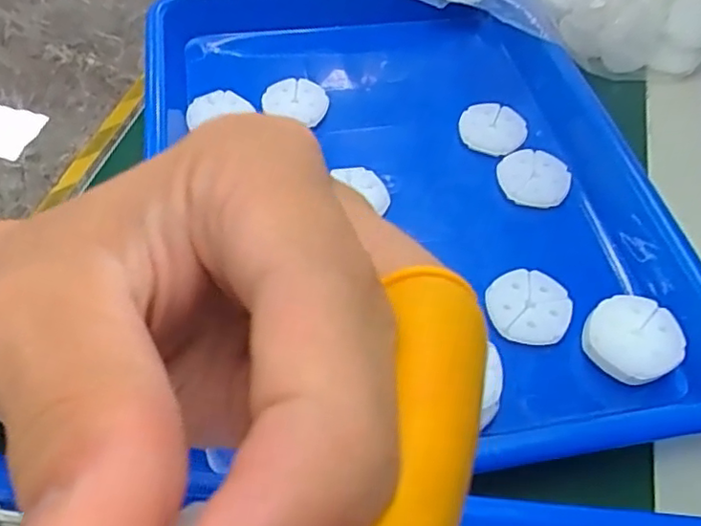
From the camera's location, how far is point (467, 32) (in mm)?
429

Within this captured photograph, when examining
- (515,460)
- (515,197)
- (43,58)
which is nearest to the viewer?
(515,460)

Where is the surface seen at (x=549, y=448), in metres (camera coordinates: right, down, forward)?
(0.073, 0.068, 0.229)

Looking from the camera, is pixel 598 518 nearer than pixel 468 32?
Yes

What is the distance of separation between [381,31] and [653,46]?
17.6cm

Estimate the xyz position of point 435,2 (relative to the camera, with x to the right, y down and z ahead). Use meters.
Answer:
(0.055, -0.168, 0.402)

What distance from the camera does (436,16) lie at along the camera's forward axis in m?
0.415

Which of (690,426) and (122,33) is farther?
(122,33)

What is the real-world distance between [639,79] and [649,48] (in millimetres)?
20

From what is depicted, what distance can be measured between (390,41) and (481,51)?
0.066 metres

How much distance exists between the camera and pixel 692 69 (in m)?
0.395

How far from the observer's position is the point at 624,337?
266 millimetres

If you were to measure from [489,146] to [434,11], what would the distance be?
117 mm

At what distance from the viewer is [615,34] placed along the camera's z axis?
0.385m

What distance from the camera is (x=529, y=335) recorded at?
0.903 ft

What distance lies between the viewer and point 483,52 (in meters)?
0.445

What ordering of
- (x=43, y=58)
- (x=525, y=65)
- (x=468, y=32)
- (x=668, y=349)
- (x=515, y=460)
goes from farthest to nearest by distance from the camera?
(x=43, y=58), (x=468, y=32), (x=525, y=65), (x=668, y=349), (x=515, y=460)

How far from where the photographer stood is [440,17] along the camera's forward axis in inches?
16.35

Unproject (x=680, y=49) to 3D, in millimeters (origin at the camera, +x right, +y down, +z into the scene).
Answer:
(211, -137, 398)

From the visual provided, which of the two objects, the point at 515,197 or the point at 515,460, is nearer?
the point at 515,460

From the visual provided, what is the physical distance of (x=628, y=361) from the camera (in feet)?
0.856

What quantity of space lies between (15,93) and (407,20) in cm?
126.2
